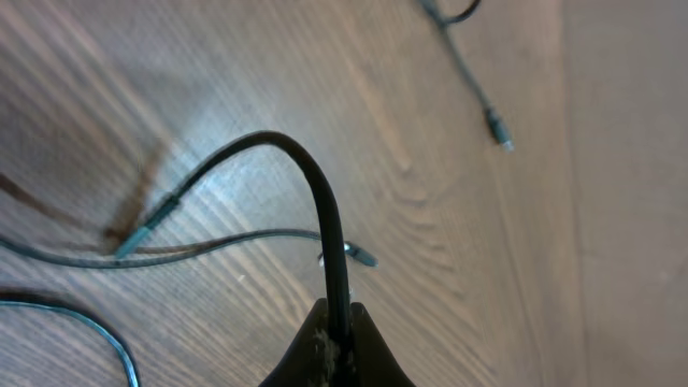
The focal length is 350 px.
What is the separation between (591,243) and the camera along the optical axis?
54.5 cm

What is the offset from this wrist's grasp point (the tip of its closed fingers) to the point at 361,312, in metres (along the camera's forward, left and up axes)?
(-0.011, -0.005, 0.005)

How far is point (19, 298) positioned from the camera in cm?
14.4

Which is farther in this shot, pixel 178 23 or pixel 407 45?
pixel 407 45

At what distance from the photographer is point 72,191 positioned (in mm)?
145

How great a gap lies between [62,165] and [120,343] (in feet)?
0.299

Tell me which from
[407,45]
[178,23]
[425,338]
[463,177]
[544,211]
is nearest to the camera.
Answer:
[178,23]

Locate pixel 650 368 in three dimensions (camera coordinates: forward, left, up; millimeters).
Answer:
(662, -585, -332)

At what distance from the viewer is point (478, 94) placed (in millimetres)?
301

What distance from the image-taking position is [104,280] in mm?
161

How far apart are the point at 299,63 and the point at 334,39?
0.028 meters

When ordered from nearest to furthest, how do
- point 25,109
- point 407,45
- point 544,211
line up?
point 25,109 < point 407,45 < point 544,211

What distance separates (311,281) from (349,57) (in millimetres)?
146

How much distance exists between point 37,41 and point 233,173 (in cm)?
9.2

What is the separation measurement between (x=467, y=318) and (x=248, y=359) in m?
0.260

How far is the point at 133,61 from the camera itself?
14.8cm

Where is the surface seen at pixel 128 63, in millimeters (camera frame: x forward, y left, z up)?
(147, 92, 55)

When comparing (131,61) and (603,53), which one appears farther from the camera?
(603,53)

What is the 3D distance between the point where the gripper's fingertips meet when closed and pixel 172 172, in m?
0.118

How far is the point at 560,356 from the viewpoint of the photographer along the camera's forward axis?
647 mm

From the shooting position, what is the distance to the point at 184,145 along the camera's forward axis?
168 mm

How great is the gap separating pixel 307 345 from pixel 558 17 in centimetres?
42.0

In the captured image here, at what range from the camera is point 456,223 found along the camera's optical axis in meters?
0.327

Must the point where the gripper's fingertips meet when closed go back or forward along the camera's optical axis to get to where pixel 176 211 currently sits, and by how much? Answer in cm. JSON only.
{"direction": "forward", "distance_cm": 7.8}

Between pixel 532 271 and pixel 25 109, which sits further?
pixel 532 271

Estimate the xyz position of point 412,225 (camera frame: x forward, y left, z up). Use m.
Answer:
(0.288, -0.055, -0.025)

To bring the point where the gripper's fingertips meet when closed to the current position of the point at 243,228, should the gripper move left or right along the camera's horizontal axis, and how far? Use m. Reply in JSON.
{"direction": "left", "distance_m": 0.056}
